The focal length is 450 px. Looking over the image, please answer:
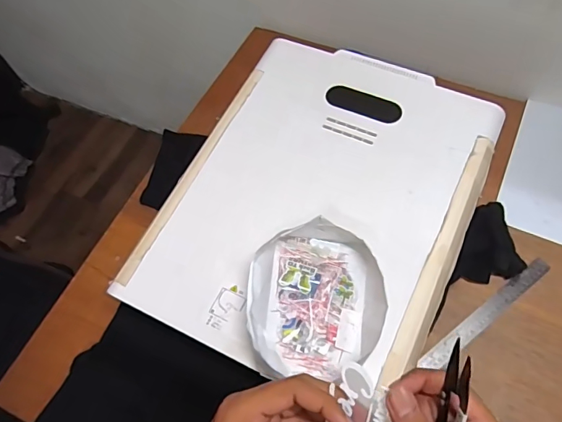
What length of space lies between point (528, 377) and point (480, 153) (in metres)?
0.344

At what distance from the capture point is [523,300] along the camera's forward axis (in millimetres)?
698

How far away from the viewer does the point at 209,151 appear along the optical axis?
69.9 centimetres

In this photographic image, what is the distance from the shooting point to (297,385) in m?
0.290

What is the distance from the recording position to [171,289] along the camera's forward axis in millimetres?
617

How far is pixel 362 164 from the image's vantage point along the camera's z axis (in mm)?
659

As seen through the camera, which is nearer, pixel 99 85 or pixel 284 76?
pixel 284 76

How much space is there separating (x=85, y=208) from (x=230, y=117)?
1391 mm

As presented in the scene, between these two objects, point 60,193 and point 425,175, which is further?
point 60,193

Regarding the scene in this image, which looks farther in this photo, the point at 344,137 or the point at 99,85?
the point at 99,85

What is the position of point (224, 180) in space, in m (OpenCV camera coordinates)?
(-0.085, -0.045, 0.676)

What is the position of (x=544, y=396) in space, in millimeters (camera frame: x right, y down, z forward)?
(388, 273, 645)

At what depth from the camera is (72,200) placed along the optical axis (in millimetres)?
1869

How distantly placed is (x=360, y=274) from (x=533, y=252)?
368mm

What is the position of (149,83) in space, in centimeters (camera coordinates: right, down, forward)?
(-59.3, -57.7, 205.3)

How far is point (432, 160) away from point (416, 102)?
4.18 inches

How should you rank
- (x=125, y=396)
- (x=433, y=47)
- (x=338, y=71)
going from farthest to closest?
(x=433, y=47) → (x=338, y=71) → (x=125, y=396)

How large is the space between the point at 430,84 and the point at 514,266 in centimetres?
32.5

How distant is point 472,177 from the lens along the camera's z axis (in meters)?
0.625

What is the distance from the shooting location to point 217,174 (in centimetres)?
68.0

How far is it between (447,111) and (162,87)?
1639 mm

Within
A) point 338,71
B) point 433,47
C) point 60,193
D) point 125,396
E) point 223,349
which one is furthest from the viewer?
point 60,193

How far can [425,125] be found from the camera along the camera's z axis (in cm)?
66.8
